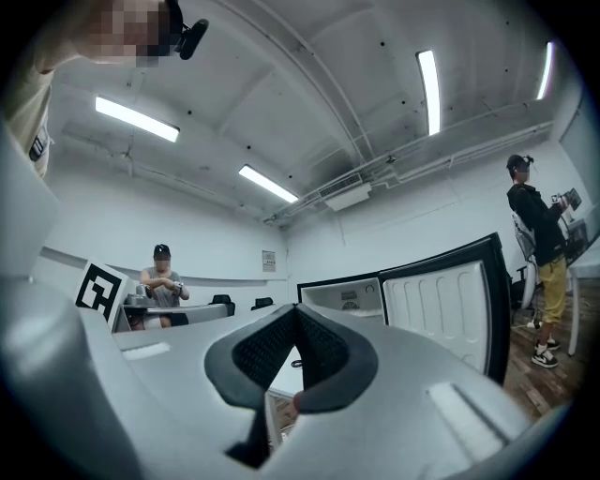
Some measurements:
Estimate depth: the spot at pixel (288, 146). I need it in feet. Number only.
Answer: 7.1
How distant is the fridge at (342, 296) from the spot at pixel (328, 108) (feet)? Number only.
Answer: 7.4
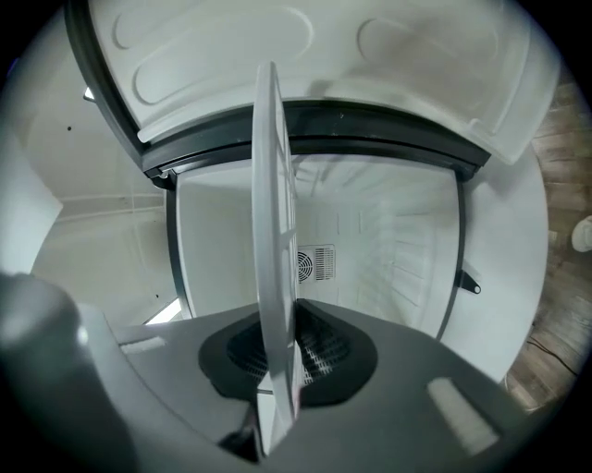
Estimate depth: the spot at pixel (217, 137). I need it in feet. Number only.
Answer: 0.3
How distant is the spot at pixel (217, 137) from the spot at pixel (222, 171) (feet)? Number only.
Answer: 0.2
